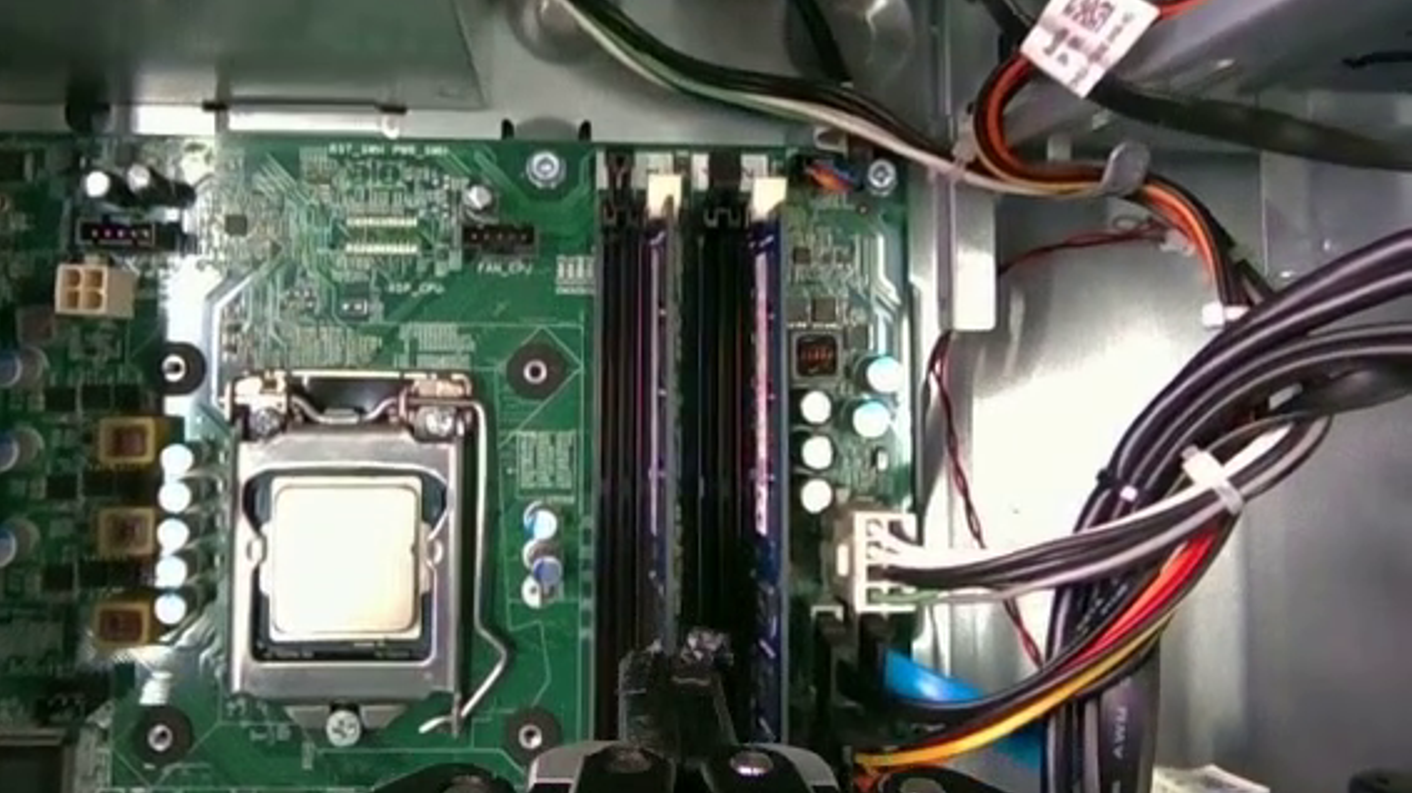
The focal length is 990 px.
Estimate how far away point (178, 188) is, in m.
0.208
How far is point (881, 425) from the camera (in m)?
0.205
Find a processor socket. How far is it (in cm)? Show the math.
Pixel: (345, 557)
Opposite edges: (341, 477), (341, 639)
Apparent size = 639 - 477 = 162 px
True size: about 3.3 cm
Distance = focal length * true size / apparent size = 990 * 3.3 / 162 = 20.2 cm
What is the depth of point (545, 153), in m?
0.210
